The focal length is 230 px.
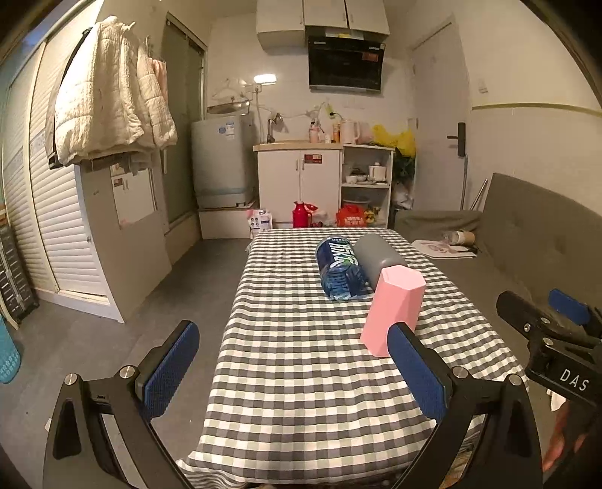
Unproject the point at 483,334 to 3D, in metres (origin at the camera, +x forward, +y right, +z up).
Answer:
(0.235, 0.277, -0.112)

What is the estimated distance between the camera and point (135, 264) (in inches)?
43.38

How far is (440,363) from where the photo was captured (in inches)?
2.61

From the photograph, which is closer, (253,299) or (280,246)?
(253,299)

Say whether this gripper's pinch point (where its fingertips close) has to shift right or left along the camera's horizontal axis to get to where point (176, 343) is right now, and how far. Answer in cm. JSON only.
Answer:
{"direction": "left", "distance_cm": 4.8}

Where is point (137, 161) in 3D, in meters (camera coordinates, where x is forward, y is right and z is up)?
(0.966, -0.835, 0.520)

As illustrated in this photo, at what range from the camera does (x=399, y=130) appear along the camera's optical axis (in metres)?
1.979

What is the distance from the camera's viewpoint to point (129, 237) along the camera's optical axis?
1.053 meters

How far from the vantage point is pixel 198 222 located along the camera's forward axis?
200.2cm

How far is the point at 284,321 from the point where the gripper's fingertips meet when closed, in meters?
0.187

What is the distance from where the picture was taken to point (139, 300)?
112.2 centimetres

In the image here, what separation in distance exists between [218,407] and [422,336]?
0.863 ft

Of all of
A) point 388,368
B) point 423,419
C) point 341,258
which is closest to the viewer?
point 423,419

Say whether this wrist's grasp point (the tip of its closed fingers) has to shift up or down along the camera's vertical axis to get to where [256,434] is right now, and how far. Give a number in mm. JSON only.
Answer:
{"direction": "down", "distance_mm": 126}

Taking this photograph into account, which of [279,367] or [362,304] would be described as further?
[362,304]

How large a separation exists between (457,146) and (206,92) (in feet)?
7.991

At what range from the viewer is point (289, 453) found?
146mm

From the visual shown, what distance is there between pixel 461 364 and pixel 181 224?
1.902 meters

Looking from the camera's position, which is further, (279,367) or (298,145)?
(298,145)

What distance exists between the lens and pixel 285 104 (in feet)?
6.455

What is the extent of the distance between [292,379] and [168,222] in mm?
1664

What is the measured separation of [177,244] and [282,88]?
1.814 meters

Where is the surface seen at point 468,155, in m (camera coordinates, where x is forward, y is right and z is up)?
(1.131, 1.218, 0.706)

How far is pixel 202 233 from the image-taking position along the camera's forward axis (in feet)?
6.722

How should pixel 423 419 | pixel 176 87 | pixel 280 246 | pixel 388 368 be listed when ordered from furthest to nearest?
pixel 176 87, pixel 280 246, pixel 388 368, pixel 423 419

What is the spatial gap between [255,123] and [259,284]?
7.215 ft

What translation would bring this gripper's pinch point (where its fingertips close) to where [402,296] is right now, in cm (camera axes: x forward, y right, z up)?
(8.0, 11.0, -0.4)
